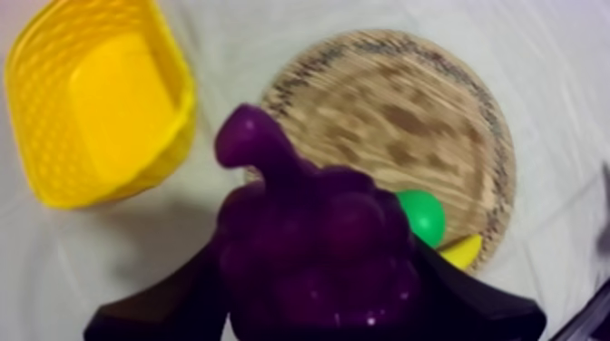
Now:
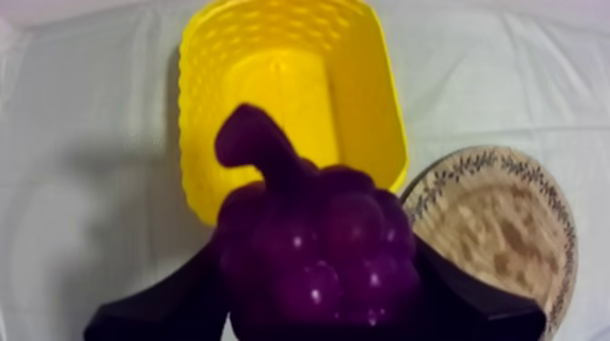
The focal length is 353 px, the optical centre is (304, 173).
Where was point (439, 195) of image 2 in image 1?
[290, 107]
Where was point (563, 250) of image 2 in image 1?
[479, 115]
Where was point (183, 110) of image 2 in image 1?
[15, 127]
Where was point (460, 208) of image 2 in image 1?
[321, 111]
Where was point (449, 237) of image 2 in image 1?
[321, 145]
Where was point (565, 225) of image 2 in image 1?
[470, 86]
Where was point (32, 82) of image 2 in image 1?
out of view
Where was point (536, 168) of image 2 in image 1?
[402, 38]
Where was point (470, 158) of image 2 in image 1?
[311, 56]
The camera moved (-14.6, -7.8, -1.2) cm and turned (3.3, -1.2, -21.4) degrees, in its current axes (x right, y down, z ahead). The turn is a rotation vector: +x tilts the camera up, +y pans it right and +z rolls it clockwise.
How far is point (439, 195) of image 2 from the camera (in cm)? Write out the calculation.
Same point in image 1: (290, 107)
Lens distortion: too large to triangulate
Estimated depth ≈ 39.9 cm
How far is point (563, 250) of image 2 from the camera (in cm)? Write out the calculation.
Same point in image 1: (479, 115)
Lens distortion: too large to triangulate
Estimated depth ≈ 40.2 cm
